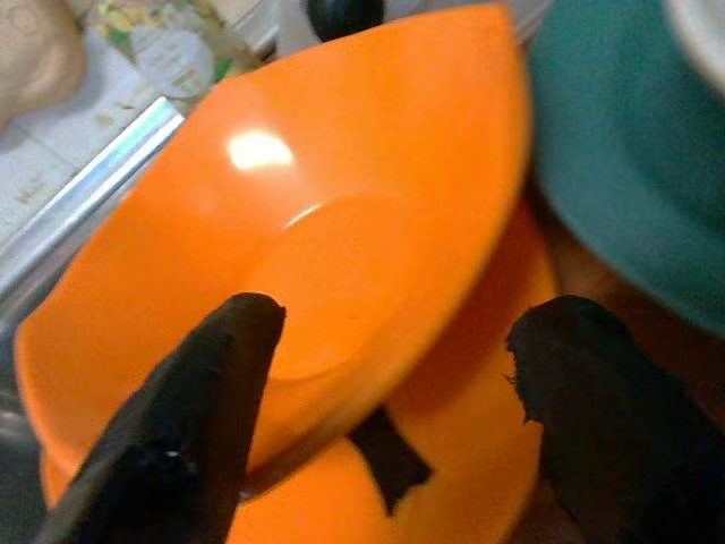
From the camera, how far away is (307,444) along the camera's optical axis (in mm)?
89

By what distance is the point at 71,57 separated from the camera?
0.417 m

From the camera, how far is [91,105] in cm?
45.4

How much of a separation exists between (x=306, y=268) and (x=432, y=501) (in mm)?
115

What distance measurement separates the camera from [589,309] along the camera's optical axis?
0.278 ft

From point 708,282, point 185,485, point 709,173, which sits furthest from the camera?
point 709,173

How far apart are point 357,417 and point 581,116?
0.397 ft

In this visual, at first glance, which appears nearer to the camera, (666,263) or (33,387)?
(666,263)

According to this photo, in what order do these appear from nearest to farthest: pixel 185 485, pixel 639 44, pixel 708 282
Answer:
pixel 185 485 < pixel 708 282 < pixel 639 44

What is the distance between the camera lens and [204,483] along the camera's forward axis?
0.062m

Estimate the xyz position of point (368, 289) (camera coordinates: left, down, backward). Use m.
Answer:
(-0.003, 0.008, -0.180)

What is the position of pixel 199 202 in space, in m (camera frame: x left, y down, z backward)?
(0.081, -0.034, -0.228)

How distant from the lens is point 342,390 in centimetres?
9.4

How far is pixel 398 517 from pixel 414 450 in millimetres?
18

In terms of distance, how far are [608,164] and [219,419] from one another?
12.6 cm

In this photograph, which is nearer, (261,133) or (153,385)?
(153,385)

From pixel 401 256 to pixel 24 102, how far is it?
438 millimetres

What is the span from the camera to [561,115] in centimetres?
14.8

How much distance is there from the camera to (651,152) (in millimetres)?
132

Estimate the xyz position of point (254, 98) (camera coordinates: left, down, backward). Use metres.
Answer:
(0.052, -0.083, -0.220)

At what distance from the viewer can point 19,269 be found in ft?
1.566

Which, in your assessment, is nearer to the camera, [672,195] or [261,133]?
[672,195]

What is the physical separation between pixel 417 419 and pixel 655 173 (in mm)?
98
